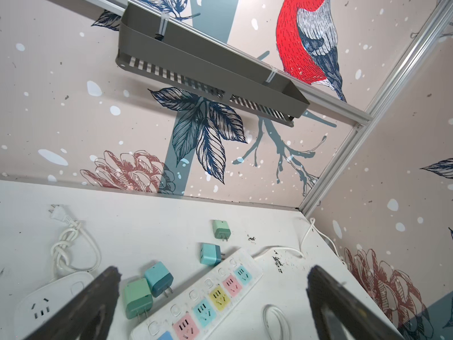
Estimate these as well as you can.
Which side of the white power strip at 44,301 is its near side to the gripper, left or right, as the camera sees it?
right

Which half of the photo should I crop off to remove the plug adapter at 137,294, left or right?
left

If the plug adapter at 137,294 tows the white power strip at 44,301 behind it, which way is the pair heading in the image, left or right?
right

